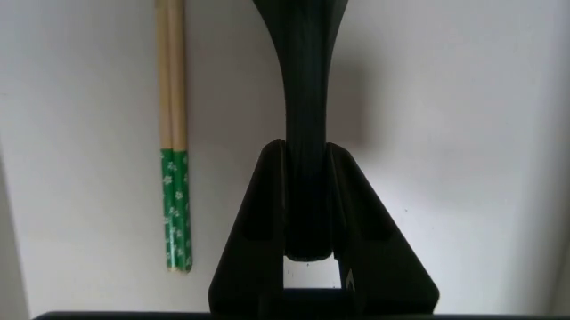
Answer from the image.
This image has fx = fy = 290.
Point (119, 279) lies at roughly 17.6 cm from the camera.
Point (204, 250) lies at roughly 17.0 cm from the camera.
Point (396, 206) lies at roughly 15.5 cm from the camera.
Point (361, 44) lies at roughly 13.7 cm from the camera.
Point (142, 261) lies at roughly 17.1 cm from the camera.
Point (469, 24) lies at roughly 13.1 cm from the camera.
